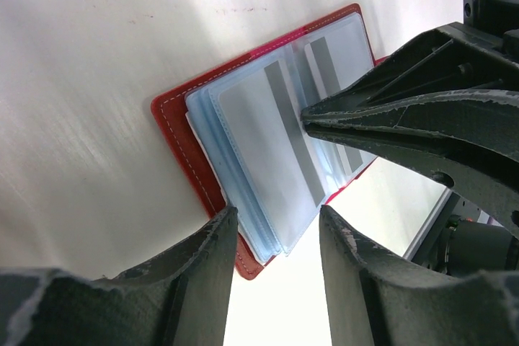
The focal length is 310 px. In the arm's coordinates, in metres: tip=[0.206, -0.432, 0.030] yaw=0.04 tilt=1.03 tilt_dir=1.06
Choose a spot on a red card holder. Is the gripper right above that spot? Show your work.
Red card holder: at (169, 107)
Going straight down, the gripper lands at: (261, 209)
Gap right in the image ~ -0.045 m
Gap up in the image ~ 0.048 m
Image right, in the arm's axes = (cos(yaw), sin(yaw)) = (cos(0.04), sin(0.04)) = (0.999, 0.040)
Image up, in the arm's axes = (-sin(yaw), cos(yaw)) = (-0.040, 0.999)
Move = gap right * image right + gap up * image up = -0.045 * (0.999, 0.040) + 0.048 * (-0.040, 0.999) = (-0.047, 0.046) m
New position = tip + move = (0.206, -0.432) + (-0.047, 0.046) = (0.159, -0.386) m
Distance to move = sqrt((-0.047)**2 + 0.046**2) = 0.066 m
Lined up (within 0.02 m)? 0.066 >= 0.02, so no
